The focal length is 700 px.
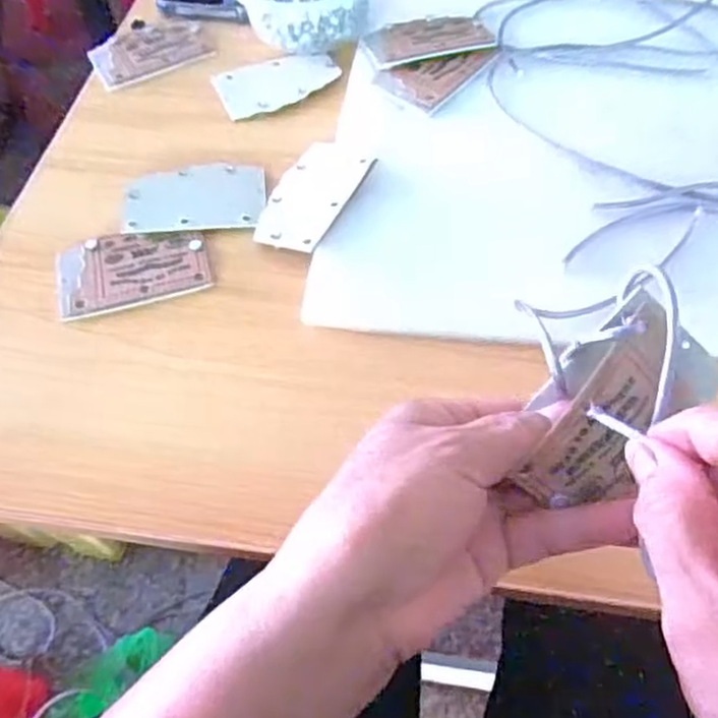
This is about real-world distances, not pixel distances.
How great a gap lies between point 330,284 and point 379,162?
9.0 cm

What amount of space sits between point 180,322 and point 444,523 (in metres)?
0.211

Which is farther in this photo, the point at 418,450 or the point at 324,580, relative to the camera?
the point at 418,450

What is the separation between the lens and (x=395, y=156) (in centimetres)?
42.2

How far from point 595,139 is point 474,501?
11.53 inches

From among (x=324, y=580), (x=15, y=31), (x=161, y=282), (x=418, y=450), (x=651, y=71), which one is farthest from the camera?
(x=15, y=31)

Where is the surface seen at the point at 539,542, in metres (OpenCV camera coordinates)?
(0.067, 0.068, 0.260)

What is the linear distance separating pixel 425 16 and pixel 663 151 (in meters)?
0.201

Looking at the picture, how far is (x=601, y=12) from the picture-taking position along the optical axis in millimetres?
504

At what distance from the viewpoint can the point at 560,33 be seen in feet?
1.620

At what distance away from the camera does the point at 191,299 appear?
1.280 feet

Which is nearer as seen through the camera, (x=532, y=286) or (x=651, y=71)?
(x=532, y=286)

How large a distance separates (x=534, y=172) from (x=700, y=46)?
0.178 metres

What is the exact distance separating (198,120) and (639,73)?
29.5 cm

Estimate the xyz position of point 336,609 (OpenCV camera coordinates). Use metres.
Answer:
(-0.007, 0.075, 0.212)

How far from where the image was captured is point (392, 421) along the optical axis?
0.818ft

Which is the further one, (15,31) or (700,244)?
(15,31)

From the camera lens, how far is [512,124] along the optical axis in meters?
0.442

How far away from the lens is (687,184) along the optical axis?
41.0 centimetres

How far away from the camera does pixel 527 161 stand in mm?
421

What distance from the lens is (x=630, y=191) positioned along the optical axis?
407 mm

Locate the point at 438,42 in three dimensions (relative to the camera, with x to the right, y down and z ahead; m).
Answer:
(0.055, -0.217, 0.482)

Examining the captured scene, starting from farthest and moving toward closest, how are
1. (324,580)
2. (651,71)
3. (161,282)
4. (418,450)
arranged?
(651,71) → (161,282) → (418,450) → (324,580)
